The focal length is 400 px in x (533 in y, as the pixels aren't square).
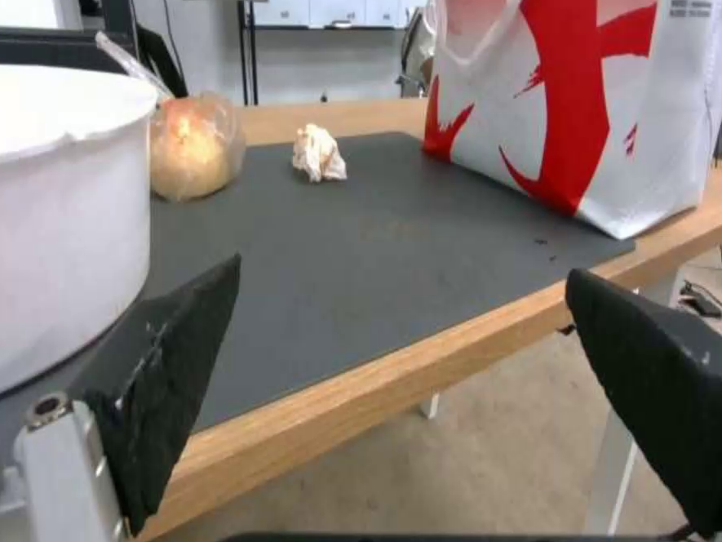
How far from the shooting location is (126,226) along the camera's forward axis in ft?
0.734

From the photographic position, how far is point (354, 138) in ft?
1.997

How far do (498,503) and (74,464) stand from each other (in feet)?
3.888

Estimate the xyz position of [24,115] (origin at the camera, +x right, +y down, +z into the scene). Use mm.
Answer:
(-246, -85, 293)

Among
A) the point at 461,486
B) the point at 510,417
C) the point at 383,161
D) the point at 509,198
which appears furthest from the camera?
the point at 510,417

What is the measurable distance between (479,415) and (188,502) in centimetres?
126.3

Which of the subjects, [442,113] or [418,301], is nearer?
[418,301]

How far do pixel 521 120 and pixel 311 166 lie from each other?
22.0 centimetres

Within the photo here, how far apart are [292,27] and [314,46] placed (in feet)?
1.076

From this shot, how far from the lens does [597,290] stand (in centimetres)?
10.1

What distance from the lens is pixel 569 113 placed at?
0.359m

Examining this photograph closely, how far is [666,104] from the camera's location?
0.348 m

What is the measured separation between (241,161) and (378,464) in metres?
0.898

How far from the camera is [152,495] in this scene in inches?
3.17

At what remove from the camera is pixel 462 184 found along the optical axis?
467mm

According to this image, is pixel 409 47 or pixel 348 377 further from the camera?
pixel 409 47

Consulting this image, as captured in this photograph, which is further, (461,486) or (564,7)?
(461,486)

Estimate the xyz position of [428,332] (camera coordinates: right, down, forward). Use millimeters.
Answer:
(42, 28, 246)

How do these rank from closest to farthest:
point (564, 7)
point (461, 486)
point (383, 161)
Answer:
point (564, 7) → point (383, 161) → point (461, 486)

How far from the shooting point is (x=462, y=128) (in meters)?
0.476

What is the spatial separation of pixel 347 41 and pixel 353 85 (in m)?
0.277

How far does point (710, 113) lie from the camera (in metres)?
0.389

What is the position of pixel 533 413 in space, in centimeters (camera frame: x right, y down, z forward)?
(58.7, 36.3, 133.0)
